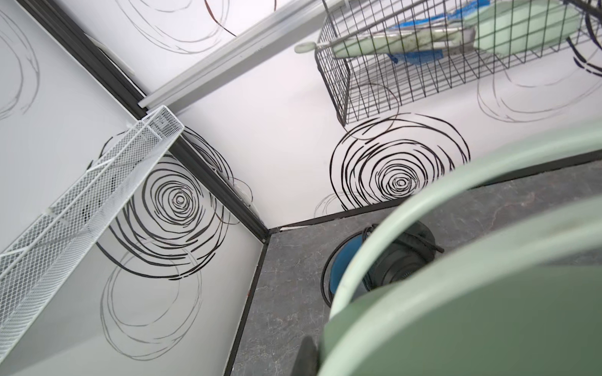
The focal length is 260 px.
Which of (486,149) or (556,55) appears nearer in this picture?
(556,55)

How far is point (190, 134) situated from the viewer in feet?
2.117

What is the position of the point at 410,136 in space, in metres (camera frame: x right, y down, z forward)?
(0.233, -0.101, 0.525)

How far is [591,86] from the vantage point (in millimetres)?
391

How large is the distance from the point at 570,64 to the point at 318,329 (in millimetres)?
606

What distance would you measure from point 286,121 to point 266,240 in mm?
367

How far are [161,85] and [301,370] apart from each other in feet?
2.029

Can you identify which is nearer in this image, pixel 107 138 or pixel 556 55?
pixel 556 55

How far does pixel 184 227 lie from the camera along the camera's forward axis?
605 millimetres

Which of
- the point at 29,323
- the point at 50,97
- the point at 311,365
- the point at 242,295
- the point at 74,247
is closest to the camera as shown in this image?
the point at 311,365

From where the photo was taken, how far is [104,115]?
525mm

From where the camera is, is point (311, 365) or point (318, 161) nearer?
point (311, 365)

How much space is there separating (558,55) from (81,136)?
2.632ft

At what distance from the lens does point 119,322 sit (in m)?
0.454

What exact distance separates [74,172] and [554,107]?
0.837m

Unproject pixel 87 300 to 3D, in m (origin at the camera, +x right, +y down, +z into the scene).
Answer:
(-0.339, 0.169, 0.430)

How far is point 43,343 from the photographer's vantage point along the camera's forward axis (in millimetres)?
376

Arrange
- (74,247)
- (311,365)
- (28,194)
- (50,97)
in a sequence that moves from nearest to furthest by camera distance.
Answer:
(311,365) → (74,247) → (28,194) → (50,97)

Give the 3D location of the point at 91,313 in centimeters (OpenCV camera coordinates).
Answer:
(-33.2, 18.8, 42.8)

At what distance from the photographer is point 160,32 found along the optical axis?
48.9 cm

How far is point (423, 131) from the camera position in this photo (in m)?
0.512

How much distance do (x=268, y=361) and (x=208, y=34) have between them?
57.9cm

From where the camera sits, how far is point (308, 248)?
2.098ft
